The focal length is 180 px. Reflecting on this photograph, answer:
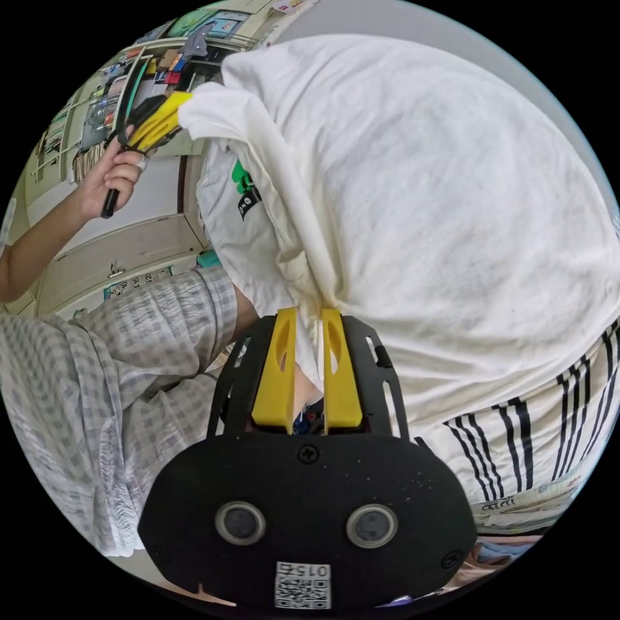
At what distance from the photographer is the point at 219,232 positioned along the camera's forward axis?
551 mm
